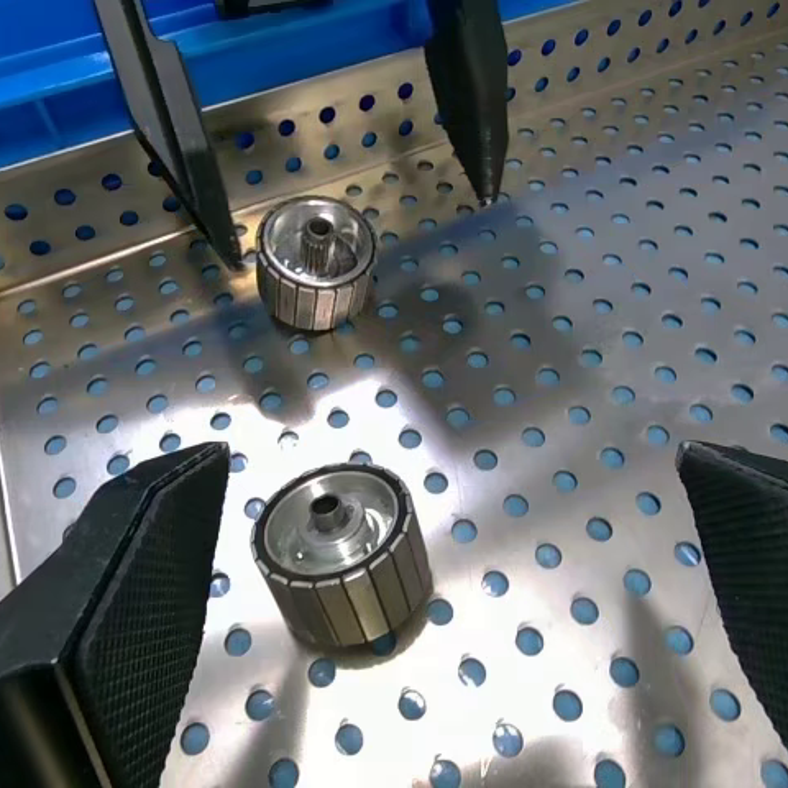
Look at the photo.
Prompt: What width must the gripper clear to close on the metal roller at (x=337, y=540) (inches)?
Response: Probably around 1.3 in.

